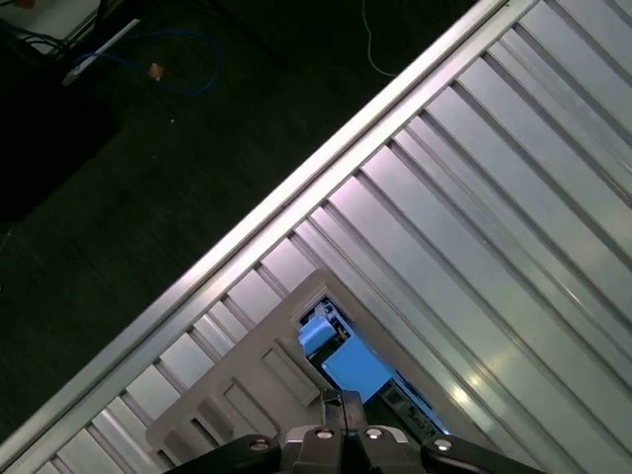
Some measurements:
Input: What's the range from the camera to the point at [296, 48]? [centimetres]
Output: 118.3
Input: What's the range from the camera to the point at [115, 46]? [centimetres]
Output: 118.0
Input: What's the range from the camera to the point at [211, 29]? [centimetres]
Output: 118.7
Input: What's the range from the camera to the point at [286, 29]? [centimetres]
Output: 118.7
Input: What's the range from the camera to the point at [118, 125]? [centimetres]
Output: 116.6
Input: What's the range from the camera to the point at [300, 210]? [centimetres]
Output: 34.2
